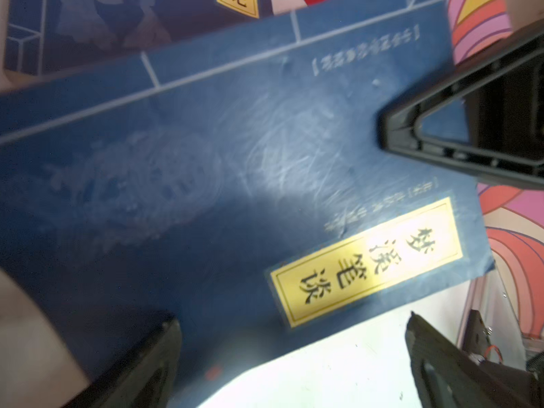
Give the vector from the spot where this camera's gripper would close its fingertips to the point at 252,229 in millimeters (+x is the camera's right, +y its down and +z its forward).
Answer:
(-16, -39, 4)

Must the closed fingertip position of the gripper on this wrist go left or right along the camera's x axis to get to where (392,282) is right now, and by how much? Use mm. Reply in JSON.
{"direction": "right", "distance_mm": 54}

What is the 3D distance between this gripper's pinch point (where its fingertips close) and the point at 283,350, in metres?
0.026

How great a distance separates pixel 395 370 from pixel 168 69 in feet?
0.931

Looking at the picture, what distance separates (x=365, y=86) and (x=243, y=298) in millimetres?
102

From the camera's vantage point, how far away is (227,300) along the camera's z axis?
105 millimetres

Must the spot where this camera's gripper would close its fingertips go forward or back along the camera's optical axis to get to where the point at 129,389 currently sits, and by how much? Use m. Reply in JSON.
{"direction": "back", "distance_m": 0.024}

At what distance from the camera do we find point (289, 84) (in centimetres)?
8.9

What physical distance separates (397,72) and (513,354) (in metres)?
0.657

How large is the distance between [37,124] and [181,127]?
45mm

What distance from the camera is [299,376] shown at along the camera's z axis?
15.5 cm

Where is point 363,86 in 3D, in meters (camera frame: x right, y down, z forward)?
(0.039, -0.046, 0.092)

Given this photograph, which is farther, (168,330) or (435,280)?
(435,280)

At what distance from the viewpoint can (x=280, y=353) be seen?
0.114 metres

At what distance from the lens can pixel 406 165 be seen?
0.101 metres

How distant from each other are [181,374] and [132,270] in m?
0.051

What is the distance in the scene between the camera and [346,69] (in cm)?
9.0

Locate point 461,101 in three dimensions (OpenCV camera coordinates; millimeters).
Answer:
(88, -45, 98)

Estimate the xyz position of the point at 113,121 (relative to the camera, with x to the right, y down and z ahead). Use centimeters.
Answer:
(-5.6, -2.7, 8.5)

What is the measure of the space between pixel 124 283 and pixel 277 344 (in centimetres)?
7.3

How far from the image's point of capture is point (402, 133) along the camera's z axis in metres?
0.094

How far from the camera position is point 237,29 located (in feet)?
0.274

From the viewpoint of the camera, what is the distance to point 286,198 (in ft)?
0.323
